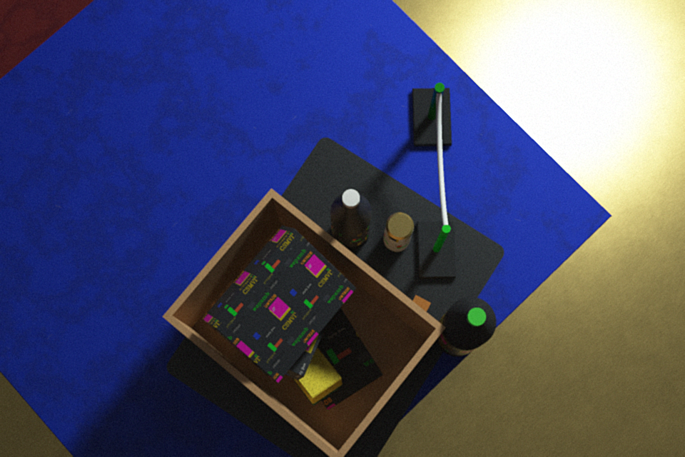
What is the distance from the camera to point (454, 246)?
6.493 feet

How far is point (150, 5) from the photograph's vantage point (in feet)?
6.895

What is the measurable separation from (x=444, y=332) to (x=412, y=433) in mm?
1004

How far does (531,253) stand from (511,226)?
0.221ft

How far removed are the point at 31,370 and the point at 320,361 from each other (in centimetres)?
57.8

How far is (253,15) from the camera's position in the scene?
2.096m

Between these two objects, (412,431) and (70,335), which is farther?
(412,431)

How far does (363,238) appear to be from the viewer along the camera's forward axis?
1.918 metres

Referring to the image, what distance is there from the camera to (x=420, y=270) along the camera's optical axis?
1968mm

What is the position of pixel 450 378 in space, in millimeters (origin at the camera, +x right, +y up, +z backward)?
(299, -413, -2736)

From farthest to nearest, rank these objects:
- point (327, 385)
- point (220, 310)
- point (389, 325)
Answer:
point (389, 325) → point (327, 385) → point (220, 310)

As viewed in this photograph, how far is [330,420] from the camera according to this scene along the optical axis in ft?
6.306

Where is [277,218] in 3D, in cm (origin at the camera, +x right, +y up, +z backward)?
(-12.9, 1.9, -195.3)

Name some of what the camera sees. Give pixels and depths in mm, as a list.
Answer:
- can [398, 231]: 1863 mm
- box [280, 303]: 1713 mm

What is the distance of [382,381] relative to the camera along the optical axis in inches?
76.24

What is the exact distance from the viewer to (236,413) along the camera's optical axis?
1929mm

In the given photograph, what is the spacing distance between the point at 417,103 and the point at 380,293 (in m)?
0.429
